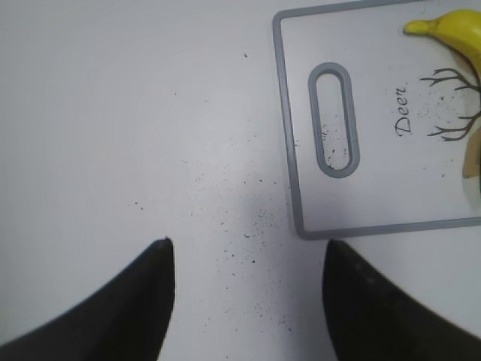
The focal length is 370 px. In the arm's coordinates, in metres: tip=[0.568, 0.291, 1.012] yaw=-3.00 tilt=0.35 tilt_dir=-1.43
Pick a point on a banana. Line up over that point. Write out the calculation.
Banana: pixel (458, 28)
Where the gripper would land: (245, 200)
Gap right in the picture ≈ 0.183 m
Gap up in the picture ≈ 0.157 m
Picture right, in the arm's axes = (cos(yaw), sin(yaw)) = (cos(-3.00), sin(-3.00)) = (-0.990, -0.141)
Picture up, in the arm's axes = (-sin(yaw), cos(yaw)) = (0.141, -0.990)
Move = gap right × picture right + gap up × picture up = 0.183 × (-0.990, -0.141) + 0.157 × (0.141, -0.990) = (-0.159, -0.181) m
New position = tip + move = (0.568, 0.291) + (-0.159, -0.181) = (0.409, 0.110) m
Distance to move = √((-0.159)² + (-0.181)²) = 0.241 m
Already lined up (within 0.02 m)? 0.241 ≥ 0.02, so no
